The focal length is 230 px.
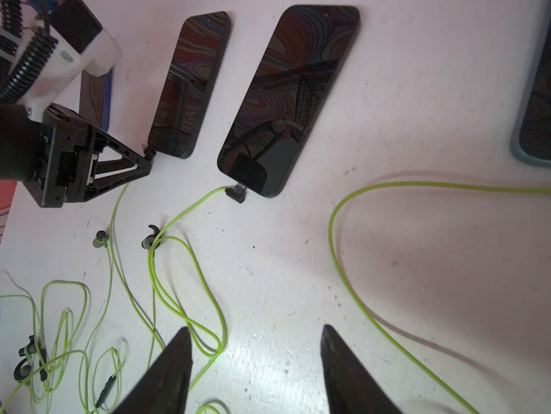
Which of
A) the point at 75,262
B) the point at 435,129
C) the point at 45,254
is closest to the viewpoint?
the point at 435,129

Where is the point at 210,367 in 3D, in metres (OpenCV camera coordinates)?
(-0.055, 0.126, 0.192)

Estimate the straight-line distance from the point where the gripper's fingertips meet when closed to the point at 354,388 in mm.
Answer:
40

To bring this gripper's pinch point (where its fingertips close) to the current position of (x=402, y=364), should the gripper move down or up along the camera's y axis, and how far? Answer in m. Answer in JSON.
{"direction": "down", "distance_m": 0.035}

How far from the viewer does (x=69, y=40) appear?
165 millimetres

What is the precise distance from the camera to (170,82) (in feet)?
0.86

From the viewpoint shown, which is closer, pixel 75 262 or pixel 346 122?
pixel 346 122

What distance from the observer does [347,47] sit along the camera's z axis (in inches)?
7.13

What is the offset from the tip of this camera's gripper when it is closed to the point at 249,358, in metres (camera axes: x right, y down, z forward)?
(-0.014, 0.060, 0.085)

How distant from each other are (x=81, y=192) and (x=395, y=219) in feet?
0.85

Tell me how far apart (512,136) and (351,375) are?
15.2 centimetres

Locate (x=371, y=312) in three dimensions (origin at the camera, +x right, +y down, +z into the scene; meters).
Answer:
(0.060, 0.063, 0.153)

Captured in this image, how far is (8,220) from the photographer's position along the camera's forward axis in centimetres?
42.3

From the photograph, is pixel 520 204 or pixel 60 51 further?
pixel 60 51

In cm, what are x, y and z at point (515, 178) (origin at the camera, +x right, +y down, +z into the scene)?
(12.9, -1.4, 13.6)

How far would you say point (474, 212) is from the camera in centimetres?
14.1

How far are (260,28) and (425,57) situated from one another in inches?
5.87

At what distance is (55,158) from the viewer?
166mm

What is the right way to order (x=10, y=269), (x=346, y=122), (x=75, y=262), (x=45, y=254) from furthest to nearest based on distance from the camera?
1. (x=10, y=269)
2. (x=45, y=254)
3. (x=75, y=262)
4. (x=346, y=122)

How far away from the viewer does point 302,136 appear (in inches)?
7.29

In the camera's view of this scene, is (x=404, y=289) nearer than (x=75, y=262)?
Yes

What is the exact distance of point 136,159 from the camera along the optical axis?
24.7 centimetres

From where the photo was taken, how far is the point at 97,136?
0.20 meters

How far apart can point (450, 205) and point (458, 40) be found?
100 millimetres

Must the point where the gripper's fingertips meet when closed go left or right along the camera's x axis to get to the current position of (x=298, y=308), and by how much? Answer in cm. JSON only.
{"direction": "right", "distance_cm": 2.3}

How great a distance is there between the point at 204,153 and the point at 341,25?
15.5 centimetres

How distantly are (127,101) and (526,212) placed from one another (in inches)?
15.92
